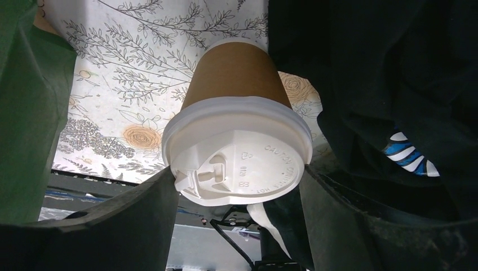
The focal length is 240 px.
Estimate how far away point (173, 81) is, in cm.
21.3
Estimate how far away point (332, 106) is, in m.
0.171
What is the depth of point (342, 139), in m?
0.183
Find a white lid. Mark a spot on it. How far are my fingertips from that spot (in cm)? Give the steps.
Where the fingertips would meet: at (240, 168), depth ≈ 14.9 cm
White lid: at (238, 139), depth ≈ 11.4 cm
Forward = object depth − fingertip depth = 11.4 − 14.9 = -3.5 cm
Right of the fingertips ≈ -0.1 cm
Down from the fingertips ≈ -1.8 cm
Distance = √(forward² + right² + down²) = √((-3.5)² + (-0.1)² + (-1.8)²) = 3.9 cm
